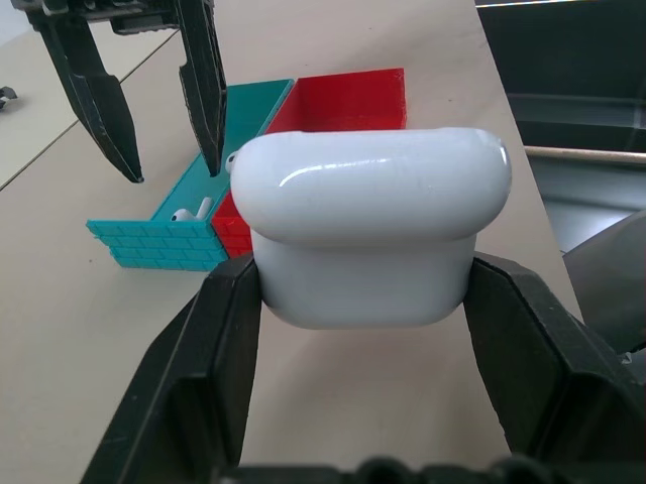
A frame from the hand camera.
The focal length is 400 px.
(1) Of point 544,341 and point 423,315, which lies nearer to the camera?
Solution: point 544,341
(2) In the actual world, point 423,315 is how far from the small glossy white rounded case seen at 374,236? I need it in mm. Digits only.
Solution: 27
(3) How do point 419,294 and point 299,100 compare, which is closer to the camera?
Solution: point 419,294
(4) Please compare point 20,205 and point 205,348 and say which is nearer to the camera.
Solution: point 205,348
